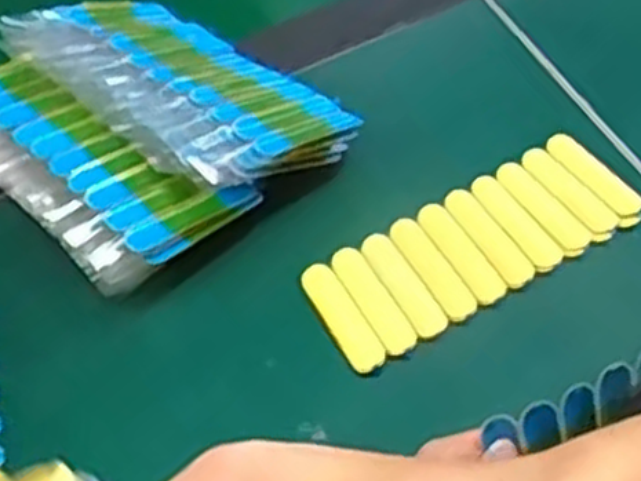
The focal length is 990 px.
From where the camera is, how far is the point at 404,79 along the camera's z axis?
0.54 m

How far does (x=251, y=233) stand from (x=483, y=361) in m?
0.13

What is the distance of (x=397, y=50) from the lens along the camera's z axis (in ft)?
1.80

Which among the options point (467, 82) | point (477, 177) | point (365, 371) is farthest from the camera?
point (467, 82)

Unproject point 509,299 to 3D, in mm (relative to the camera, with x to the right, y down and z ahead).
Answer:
(85, 27, 439)

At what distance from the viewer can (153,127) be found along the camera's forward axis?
470 mm

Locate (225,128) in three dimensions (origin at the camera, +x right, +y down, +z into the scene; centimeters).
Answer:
(-4.2, -5.1, 46.7)

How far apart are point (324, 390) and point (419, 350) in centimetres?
4.4

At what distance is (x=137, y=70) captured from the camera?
49.9cm

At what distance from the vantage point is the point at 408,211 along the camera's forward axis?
1.573 feet

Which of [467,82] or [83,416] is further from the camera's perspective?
[467,82]

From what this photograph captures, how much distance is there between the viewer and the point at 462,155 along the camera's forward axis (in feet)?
1.64

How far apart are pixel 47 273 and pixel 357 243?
15.0 cm

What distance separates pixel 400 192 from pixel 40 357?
0.601 ft

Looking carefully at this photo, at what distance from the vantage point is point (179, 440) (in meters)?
0.44

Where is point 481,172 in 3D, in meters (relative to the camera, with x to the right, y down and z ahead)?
(0.080, -0.034, 0.486)

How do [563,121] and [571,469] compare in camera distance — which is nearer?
[571,469]

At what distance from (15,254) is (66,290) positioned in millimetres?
36

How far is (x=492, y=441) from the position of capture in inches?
13.49

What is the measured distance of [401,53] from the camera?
1.800 ft

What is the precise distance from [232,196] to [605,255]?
0.573ft

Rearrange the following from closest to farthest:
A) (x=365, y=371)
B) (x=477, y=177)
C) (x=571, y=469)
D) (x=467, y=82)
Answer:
(x=571, y=469), (x=365, y=371), (x=477, y=177), (x=467, y=82)

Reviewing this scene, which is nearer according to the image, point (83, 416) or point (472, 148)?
point (83, 416)
